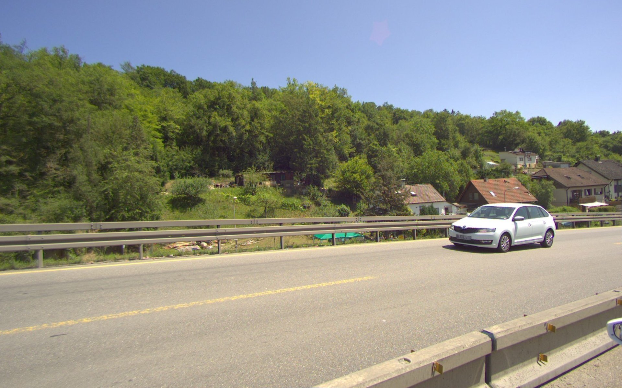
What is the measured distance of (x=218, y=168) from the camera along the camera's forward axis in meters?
64.1

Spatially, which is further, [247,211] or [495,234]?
[247,211]

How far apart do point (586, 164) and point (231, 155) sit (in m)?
86.2

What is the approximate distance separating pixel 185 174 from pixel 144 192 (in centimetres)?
1437

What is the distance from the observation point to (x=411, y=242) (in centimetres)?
1112

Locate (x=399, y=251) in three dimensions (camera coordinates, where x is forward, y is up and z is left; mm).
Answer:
(9027, -1489, -2434)

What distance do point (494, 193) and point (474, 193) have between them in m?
3.37

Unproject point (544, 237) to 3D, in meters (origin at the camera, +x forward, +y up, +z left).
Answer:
(10.96, -1.36, -7.95)

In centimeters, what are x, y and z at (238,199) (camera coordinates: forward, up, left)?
(5475, -45, 1276)

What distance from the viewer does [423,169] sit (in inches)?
2587

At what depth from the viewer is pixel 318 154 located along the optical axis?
210ft

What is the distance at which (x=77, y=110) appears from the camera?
143 feet

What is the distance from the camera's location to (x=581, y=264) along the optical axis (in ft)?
24.7

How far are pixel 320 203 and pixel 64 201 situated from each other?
3259 centimetres

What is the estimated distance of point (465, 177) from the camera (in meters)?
67.7

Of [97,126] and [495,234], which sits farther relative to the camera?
[97,126]

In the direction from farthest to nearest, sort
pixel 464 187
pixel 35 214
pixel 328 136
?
pixel 328 136, pixel 464 187, pixel 35 214

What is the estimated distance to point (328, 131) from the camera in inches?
2982

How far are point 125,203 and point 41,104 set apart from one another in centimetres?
1673

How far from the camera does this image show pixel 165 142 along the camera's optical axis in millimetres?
65906

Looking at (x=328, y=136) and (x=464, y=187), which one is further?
(x=328, y=136)

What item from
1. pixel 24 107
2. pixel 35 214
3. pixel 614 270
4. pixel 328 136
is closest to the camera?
pixel 614 270

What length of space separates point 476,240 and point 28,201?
44402 mm
